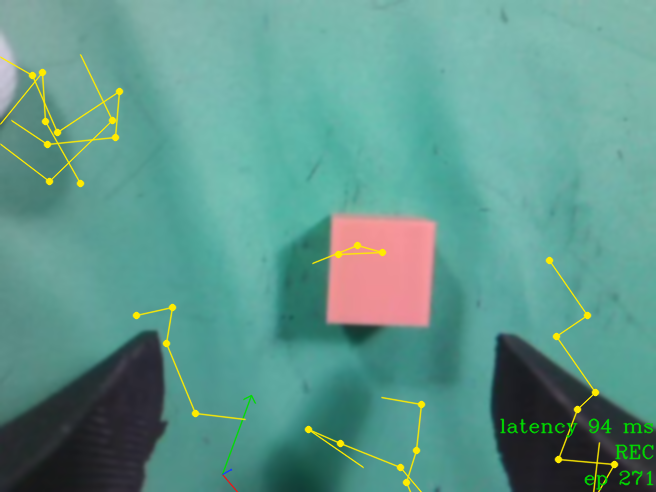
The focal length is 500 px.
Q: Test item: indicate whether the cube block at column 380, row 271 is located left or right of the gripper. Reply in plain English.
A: Right, as far as I can tell.
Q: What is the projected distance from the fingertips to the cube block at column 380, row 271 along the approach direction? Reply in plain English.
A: 3 centimeters ahead.
